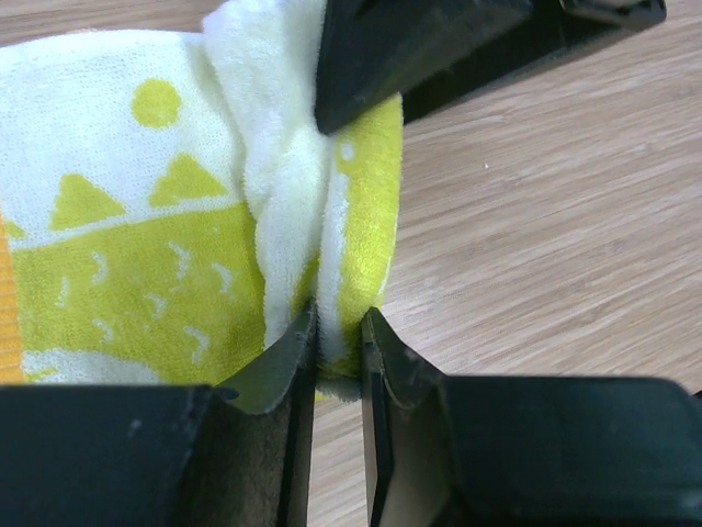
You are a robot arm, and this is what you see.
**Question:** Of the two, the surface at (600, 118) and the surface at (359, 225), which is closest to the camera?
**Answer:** The surface at (359, 225) is nearer the lens.

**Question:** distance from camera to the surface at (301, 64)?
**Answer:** 13.4 centimetres from the camera.

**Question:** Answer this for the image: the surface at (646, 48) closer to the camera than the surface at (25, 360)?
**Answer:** no

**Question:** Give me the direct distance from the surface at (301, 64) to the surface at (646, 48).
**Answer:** Close to 18.5 centimetres.

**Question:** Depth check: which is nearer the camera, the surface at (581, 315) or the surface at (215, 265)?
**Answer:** The surface at (215, 265), I think.

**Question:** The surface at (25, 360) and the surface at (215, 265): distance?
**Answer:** My estimate is 6.1 centimetres.

